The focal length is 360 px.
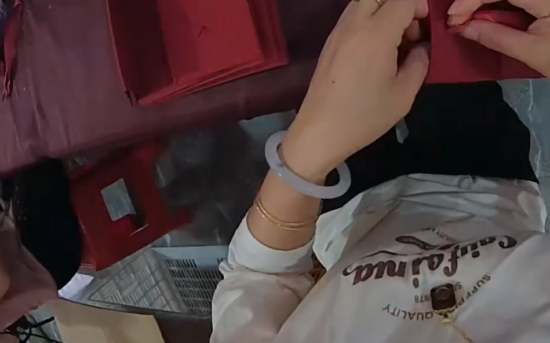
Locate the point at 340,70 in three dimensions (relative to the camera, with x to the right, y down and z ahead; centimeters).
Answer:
(3.7, -5.9, 19.9)

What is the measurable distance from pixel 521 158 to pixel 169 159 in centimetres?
115.4

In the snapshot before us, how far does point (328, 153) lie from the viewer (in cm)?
22.0

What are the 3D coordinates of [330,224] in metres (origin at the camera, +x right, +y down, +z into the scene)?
(0.078, 0.076, 0.498)

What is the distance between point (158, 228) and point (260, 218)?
1287mm

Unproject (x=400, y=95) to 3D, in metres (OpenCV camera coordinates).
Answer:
(0.078, -0.048, 0.209)

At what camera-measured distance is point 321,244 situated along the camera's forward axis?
0.51 metres

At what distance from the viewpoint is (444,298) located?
0.738 ft

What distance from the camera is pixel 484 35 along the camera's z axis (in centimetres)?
19.4

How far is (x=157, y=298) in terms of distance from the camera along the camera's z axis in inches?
61.19

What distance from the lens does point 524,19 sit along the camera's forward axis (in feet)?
0.57

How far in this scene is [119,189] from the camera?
1449 mm

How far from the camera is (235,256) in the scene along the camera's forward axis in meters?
0.34

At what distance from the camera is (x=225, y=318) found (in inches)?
11.33
